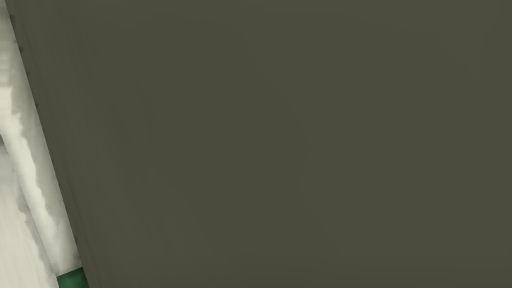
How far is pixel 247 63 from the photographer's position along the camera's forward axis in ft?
0.330

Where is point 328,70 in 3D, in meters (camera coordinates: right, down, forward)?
(0.013, -0.013, 0.076)

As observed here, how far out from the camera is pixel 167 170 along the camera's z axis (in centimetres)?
19.2

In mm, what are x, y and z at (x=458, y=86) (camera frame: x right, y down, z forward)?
(26, -7, 54)

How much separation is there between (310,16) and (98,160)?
362 mm

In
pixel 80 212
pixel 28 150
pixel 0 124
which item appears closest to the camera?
pixel 80 212

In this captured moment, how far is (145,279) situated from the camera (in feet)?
1.151

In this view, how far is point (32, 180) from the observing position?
181.6cm

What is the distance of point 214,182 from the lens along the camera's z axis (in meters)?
0.143

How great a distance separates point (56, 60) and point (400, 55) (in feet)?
1.599

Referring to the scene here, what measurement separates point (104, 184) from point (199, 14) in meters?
0.332

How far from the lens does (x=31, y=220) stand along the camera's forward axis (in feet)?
5.804

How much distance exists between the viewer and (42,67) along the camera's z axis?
69.9cm

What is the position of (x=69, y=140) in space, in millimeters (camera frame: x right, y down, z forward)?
(-279, -5, 637)

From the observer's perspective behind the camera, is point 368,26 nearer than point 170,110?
Yes

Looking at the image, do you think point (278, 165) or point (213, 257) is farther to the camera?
point (213, 257)

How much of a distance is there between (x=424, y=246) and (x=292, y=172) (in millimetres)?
36

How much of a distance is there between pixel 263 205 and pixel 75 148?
1.746 ft

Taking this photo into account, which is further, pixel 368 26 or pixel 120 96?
pixel 120 96

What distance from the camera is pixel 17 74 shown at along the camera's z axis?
4.857ft

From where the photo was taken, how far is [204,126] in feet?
0.447

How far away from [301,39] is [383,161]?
2.8cm

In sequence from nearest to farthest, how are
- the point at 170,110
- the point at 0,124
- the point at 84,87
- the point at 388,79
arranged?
the point at 388,79 → the point at 170,110 → the point at 84,87 → the point at 0,124
